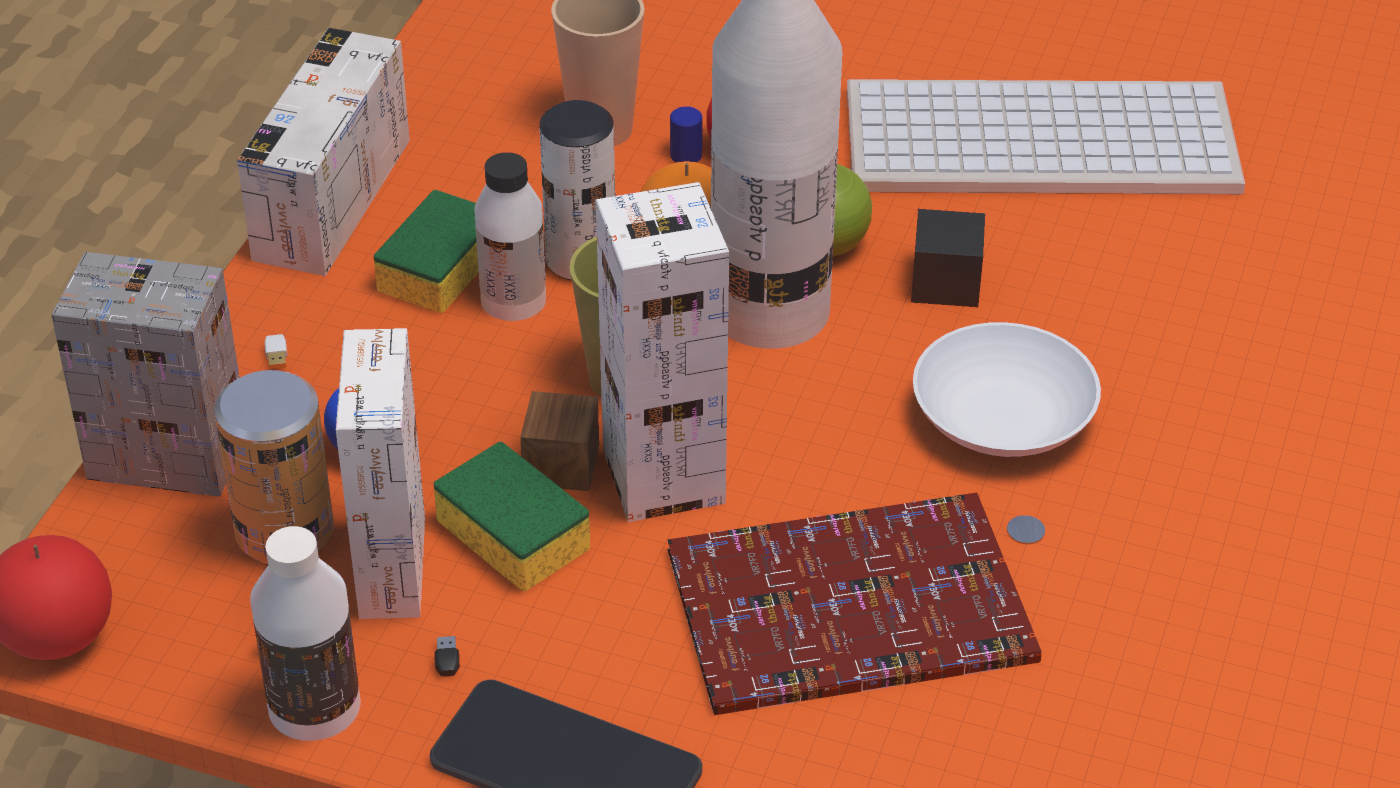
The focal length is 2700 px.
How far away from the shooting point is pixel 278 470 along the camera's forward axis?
1.729 metres

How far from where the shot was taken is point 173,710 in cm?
170.1

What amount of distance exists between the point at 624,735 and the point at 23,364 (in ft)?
5.028

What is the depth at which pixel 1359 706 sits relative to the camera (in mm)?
1706

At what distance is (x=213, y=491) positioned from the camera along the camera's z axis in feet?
6.021

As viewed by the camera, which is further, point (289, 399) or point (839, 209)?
point (839, 209)

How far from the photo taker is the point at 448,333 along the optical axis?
6.433ft

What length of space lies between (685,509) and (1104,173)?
1.561 ft

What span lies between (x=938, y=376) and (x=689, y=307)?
271 mm

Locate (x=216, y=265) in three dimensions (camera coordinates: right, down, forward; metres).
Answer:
(-0.562, -0.149, 3.138)

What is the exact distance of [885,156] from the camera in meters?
2.091

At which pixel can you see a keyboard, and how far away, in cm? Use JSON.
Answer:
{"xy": [1043, 137], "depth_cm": 210.4}

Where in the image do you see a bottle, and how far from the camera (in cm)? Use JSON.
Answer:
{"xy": [510, 241], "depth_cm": 191.9}

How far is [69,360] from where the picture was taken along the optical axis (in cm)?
177.2

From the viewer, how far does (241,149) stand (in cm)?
329.7

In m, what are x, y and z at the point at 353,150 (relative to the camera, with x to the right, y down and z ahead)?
(-0.258, -0.181, 2.009)

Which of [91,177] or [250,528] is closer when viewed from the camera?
[250,528]

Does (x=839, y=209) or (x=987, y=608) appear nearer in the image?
(x=987, y=608)

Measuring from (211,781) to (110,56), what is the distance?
1203 mm
